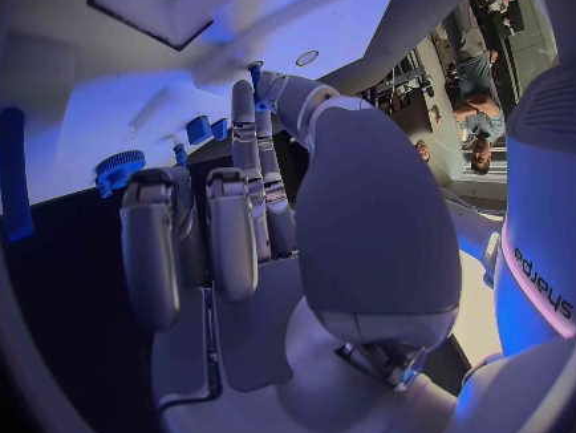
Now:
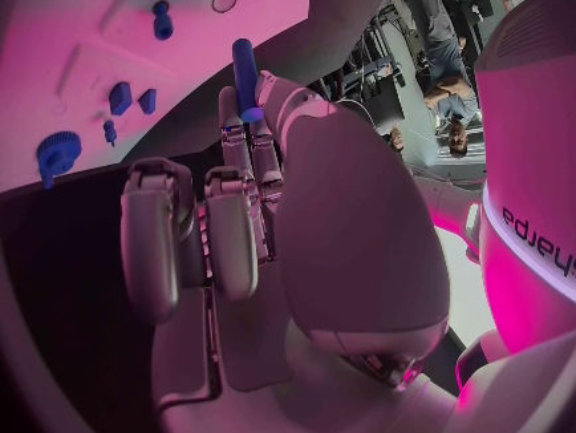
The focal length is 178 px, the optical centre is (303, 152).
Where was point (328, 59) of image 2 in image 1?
[367, 80]
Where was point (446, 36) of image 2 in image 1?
[478, 52]
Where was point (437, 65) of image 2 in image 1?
[467, 81]
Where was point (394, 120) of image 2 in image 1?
[422, 133]
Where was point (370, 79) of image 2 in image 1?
[401, 89]
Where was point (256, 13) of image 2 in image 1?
[325, 61]
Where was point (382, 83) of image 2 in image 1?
[412, 94]
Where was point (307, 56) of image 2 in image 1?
[351, 81]
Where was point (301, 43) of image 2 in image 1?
[350, 73]
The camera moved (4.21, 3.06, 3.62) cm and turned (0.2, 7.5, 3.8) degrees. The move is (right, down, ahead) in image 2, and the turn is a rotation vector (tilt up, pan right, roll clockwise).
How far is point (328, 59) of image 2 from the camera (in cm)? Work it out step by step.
Match in image 1: (367, 80)
Lens distortion: too large to triangulate
Depth ≈ 45.4 cm
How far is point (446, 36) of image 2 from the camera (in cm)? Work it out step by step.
Match in image 1: (478, 52)
Lens distortion: too large to triangulate
Depth ≈ 94.1 cm
